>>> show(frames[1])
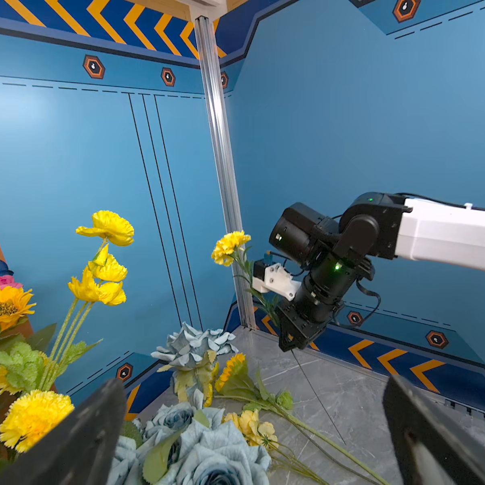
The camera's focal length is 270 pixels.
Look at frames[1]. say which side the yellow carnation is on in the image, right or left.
left
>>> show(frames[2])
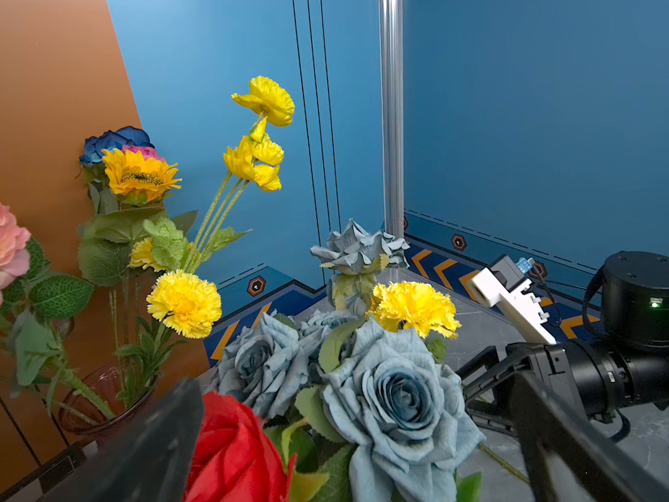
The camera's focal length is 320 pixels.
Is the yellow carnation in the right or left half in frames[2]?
left
